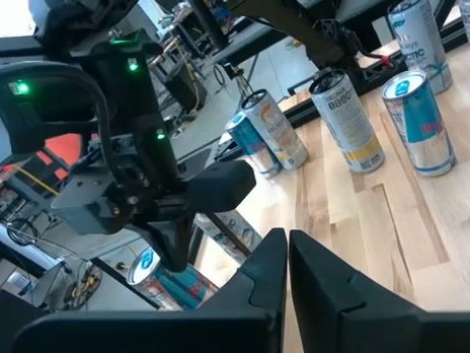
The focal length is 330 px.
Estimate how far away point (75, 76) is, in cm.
20.1
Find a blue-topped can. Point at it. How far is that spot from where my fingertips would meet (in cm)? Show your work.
Where the fingertips would meet: pixel (287, 243), depth ≈ 11.0 cm
Blue-topped can: pixel (408, 95), depth ≈ 36.5 cm
Forward = object depth - fingertip depth = 36.5 - 11.0 = 25.5 cm
Right of the fingertips ≈ 16.0 cm
Down from the fingertips ≈ -12.0 cm
Straight-line distance = √(forward² + right² + down²) = √(25.5² + 16.0² + (-12.0)²) = 32.4 cm
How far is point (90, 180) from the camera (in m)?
0.248
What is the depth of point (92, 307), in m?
2.524
